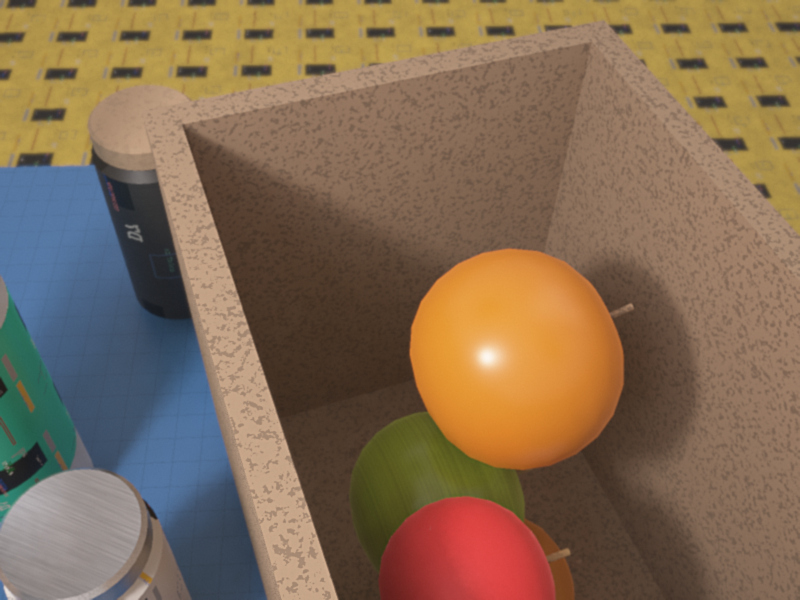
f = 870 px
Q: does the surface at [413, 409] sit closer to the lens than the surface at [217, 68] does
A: yep
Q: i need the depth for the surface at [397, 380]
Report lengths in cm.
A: 51.3
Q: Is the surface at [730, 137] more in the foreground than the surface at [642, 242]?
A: nope
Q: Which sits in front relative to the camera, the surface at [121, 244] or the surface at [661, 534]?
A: surface at [661, 534]
